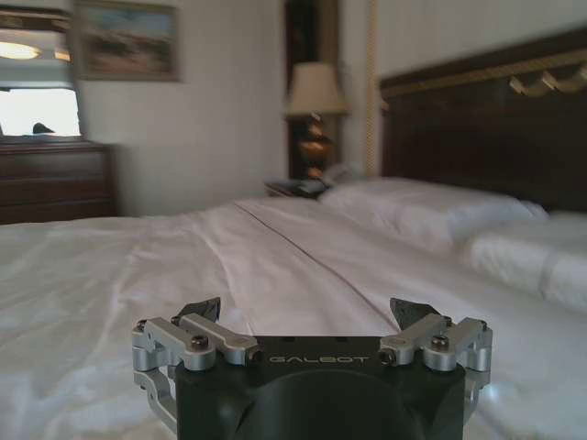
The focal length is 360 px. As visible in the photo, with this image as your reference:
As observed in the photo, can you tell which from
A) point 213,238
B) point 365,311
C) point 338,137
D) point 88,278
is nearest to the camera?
point 365,311

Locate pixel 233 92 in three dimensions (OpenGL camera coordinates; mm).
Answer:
(-512, 1190, -3262)

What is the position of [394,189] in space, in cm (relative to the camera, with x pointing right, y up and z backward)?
(42.5, 13.4, -144.9)

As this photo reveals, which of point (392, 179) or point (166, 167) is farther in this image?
point (166, 167)

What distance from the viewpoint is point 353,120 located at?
7.418 ft

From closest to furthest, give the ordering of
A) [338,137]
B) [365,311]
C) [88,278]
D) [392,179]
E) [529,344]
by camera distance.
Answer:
[529,344] < [365,311] < [88,278] < [392,179] < [338,137]

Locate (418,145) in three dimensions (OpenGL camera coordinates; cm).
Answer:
(59.9, 35.9, -166.0)

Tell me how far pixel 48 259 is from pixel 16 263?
71 mm

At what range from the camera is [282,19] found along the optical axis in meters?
3.214

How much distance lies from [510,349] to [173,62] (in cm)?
327.4

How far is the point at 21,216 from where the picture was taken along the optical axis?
98.91 inches

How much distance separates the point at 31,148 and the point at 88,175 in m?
0.385

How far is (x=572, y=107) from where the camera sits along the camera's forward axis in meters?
1.022

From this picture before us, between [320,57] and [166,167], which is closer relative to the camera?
[320,57]

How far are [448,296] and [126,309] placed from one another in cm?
55.4

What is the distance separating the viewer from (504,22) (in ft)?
4.043

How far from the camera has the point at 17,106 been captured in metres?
2.723

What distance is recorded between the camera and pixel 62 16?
268.4 centimetres

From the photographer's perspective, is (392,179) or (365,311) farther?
(392,179)

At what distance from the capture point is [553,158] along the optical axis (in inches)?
42.83

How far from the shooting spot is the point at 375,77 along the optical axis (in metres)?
1.985

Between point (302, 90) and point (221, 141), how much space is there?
1.376 meters

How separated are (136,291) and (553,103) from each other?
1.263m
